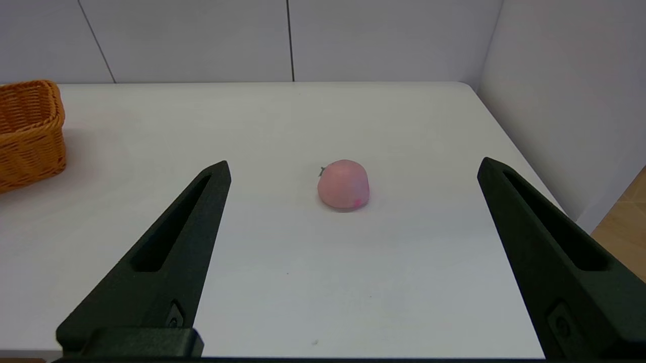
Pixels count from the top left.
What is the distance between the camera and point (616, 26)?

0.371 meters, roughly.

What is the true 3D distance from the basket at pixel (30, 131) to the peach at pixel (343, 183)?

approx 0.410 meters

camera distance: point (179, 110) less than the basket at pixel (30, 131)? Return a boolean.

False

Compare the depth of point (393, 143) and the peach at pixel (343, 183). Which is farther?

Point (393, 143), I'd say.

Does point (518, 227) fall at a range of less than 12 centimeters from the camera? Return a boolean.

True

